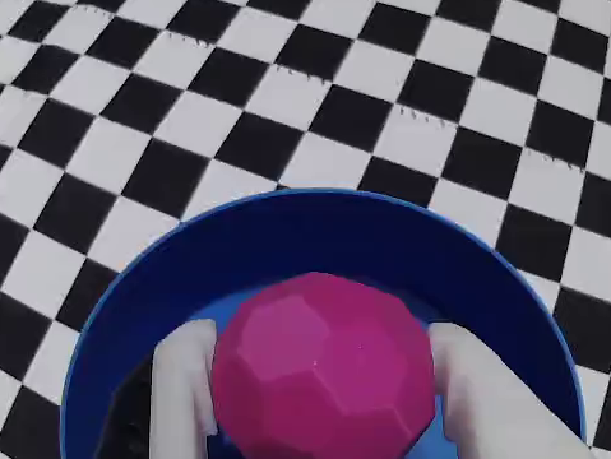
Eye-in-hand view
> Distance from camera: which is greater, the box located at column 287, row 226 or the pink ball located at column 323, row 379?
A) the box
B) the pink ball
A
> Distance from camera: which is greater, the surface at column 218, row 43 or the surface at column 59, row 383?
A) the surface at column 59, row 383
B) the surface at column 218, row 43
B
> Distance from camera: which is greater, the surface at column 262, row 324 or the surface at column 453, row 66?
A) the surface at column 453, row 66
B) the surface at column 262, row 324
A
